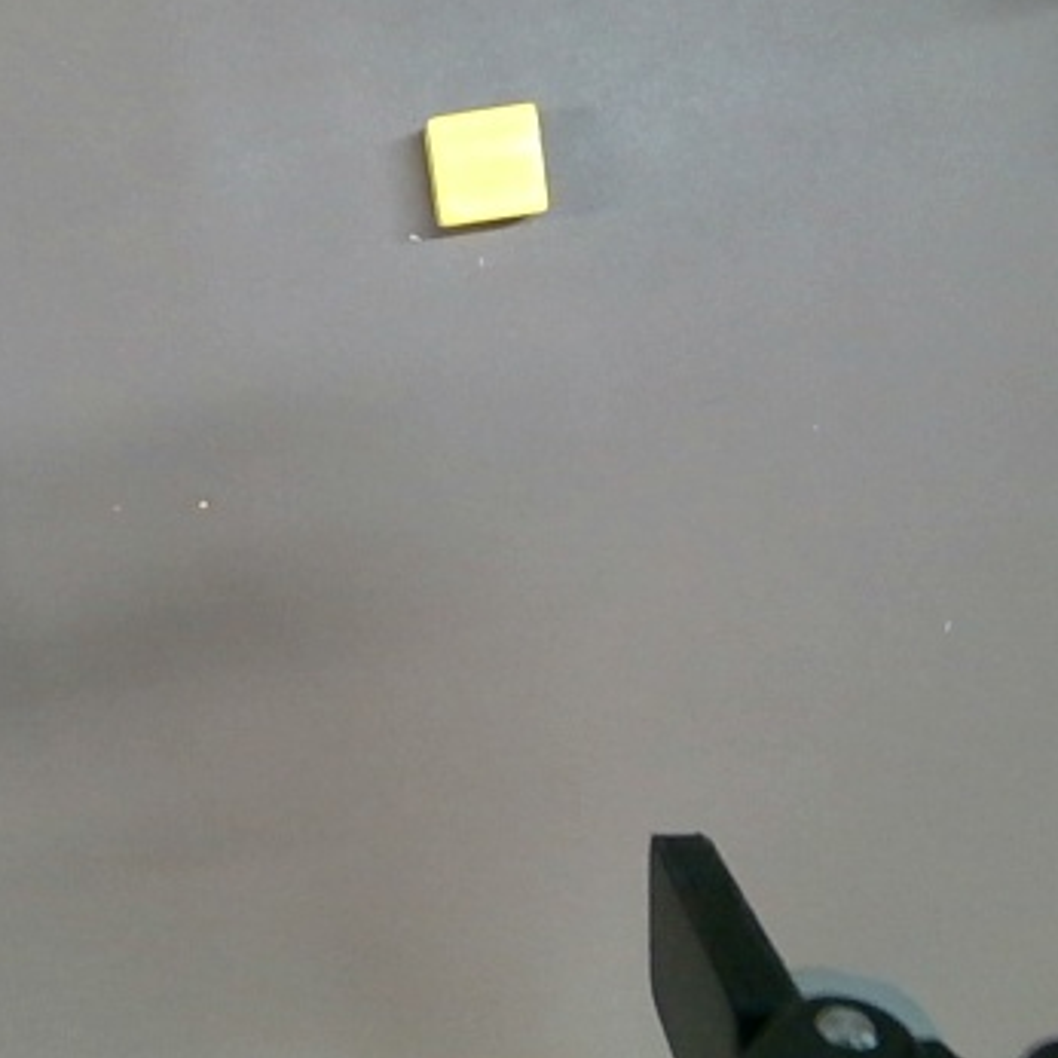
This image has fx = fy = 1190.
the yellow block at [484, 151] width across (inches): 2
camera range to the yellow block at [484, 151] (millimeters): 538
